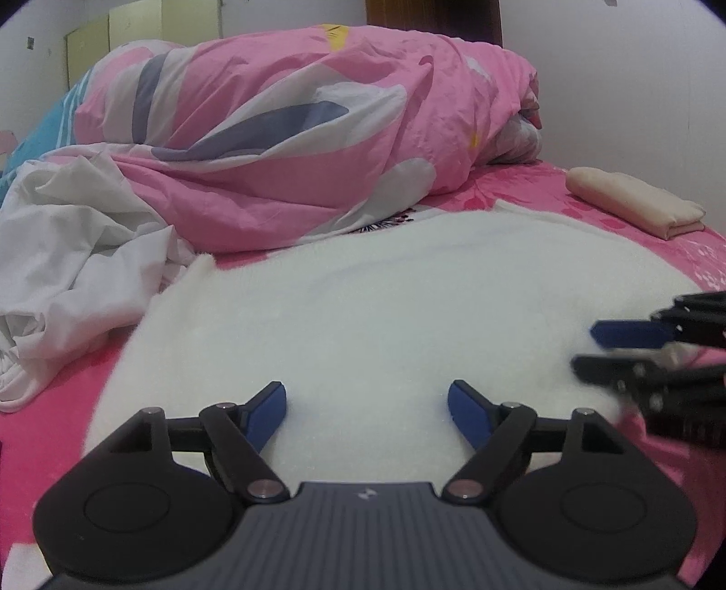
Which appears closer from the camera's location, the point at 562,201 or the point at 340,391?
the point at 340,391

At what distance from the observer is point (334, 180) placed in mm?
398

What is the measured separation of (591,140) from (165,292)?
1820 millimetres

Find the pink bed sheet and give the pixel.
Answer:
(50,409)

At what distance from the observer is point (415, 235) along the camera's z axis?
0.32 metres

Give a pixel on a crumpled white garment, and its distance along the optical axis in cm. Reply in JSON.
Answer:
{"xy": [77, 254], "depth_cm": 26.0}

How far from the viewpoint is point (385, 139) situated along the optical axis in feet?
1.30

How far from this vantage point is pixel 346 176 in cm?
39.8

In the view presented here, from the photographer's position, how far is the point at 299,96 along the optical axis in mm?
364

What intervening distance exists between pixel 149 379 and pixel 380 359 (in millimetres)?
133

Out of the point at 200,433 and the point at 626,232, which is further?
the point at 626,232

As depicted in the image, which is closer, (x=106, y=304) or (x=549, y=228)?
(x=106, y=304)

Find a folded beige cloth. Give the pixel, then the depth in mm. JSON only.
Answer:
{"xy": [635, 200], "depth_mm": 415}

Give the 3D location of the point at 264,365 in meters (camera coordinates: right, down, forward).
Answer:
(-0.054, 0.038, 0.178)

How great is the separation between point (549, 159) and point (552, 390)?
1.92 meters

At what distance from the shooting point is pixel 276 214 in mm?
389

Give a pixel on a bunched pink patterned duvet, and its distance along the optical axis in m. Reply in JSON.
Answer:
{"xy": [295, 136], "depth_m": 0.361}

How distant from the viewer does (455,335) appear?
0.608 ft

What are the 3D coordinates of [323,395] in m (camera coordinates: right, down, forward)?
(-0.019, 0.047, 0.154)

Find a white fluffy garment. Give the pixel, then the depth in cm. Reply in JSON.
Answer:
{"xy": [385, 309], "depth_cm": 21.2}

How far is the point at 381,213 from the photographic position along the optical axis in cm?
44.2

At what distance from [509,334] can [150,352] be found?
219 millimetres
